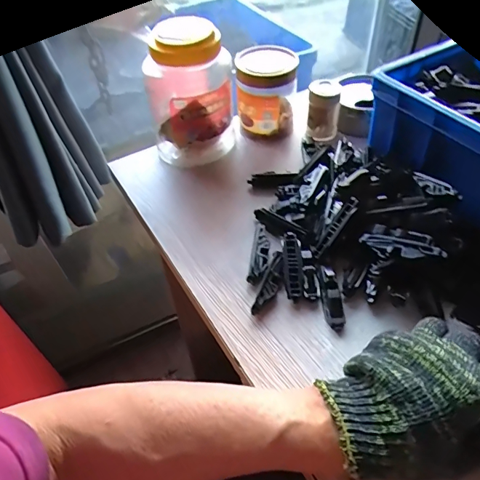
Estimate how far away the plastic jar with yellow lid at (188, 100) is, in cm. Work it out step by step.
Edge pixels: (185, 15), (191, 166)
Physical size ≈ 20.6 cm
Size in the image = √((191 - 185)² + (166 - 15)²) = 151 px
Focal length ≈ 420 px
Distance = focal length · physical size / size in the image = 420 · 20.6 / 151 = 57.3 cm
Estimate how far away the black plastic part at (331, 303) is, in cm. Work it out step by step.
Edge pixels: (324, 266), (337, 332)
Physical size ≈ 6.8 cm
Size in the image = √((337 - 324)² + (332 - 266)²) = 67 px
Distance = focal length · physical size / size in the image = 420 · 6.8 / 67 = 42.6 cm
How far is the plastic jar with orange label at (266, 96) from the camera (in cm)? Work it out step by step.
Edge pixels: (266, 45), (266, 137)
Physical size ≈ 13.6 cm
Size in the image = 137 - 45 = 92 px
Distance = focal length · physical size / size in the image = 420 · 13.6 / 92 = 62.1 cm
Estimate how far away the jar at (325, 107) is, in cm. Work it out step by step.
Edge pixels: (325, 79), (321, 143)
Physical size ≈ 9.4 cm
Size in the image = √((325 - 321)² + (143 - 79)²) = 64 px
Distance = focal length · physical size / size in the image = 420 · 9.4 / 64 = 61.7 cm
